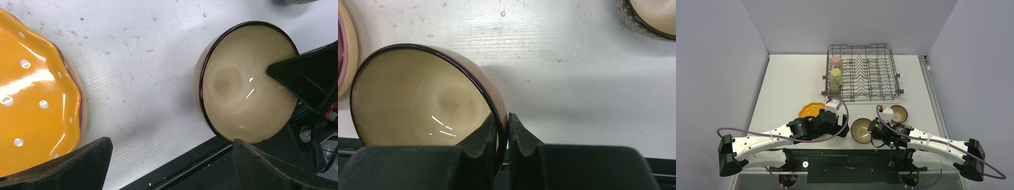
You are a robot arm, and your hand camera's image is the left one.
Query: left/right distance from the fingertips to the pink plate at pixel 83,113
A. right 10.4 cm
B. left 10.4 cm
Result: B. left 10.4 cm
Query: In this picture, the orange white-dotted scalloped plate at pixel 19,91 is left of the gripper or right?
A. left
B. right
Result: A. left
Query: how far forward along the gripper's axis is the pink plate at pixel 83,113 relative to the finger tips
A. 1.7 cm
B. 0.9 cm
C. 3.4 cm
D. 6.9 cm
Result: D. 6.9 cm
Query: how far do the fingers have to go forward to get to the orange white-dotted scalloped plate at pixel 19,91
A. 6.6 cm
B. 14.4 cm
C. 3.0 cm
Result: A. 6.6 cm
